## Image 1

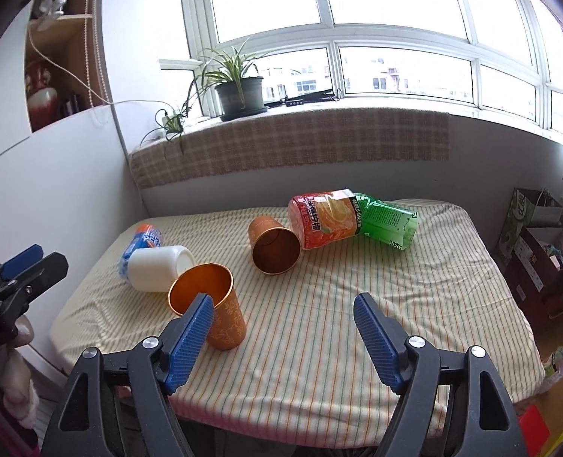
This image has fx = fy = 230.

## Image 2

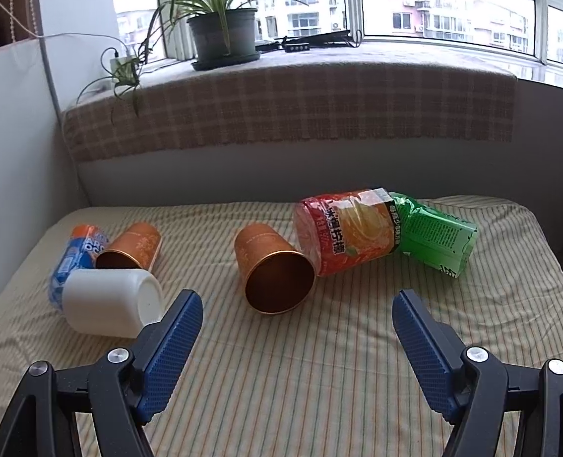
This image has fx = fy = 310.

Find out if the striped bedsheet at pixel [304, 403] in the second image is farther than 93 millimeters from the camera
yep
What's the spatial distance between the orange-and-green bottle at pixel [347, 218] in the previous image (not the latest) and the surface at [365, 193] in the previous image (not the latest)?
252 millimeters
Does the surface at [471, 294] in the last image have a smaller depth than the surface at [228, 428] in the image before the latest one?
nope
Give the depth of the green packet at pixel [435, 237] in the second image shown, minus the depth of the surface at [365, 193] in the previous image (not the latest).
-261 millimeters
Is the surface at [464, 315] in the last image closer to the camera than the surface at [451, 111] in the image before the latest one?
yep
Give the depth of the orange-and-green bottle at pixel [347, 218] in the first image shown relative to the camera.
325 millimeters
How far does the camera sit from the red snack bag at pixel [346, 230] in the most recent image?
283 millimeters
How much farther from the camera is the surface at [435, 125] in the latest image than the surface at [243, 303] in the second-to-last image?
150 millimeters
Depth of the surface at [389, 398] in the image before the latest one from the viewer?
150 millimeters
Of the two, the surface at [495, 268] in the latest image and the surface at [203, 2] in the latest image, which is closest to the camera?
the surface at [495, 268] in the latest image
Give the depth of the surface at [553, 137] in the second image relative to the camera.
397 millimeters
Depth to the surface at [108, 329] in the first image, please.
264 millimeters
